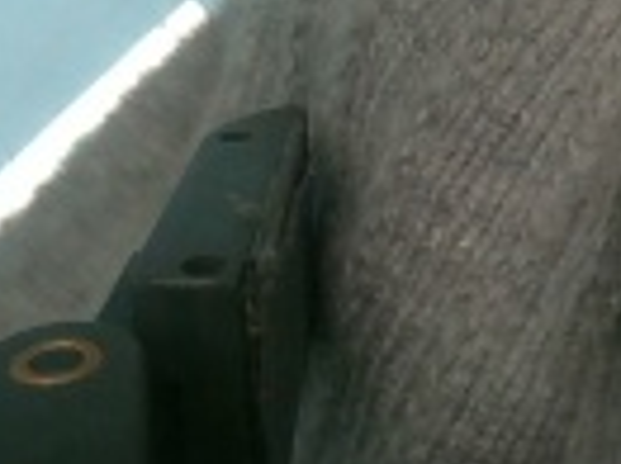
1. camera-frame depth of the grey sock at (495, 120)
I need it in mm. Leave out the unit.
99
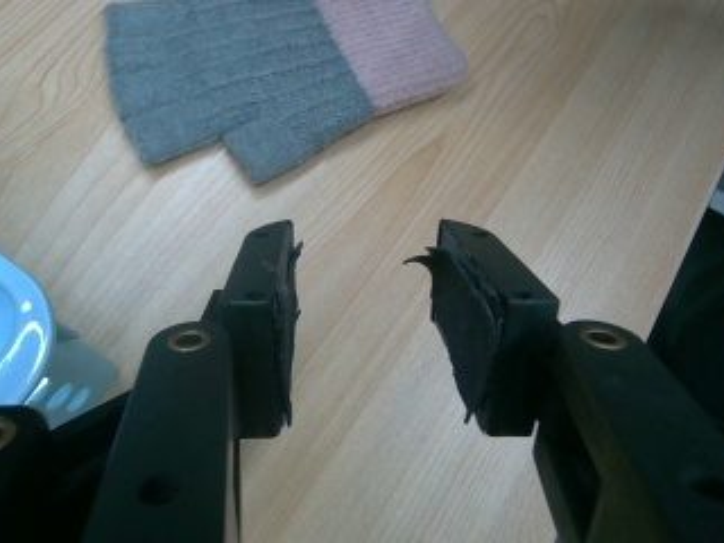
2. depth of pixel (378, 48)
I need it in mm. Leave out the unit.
230
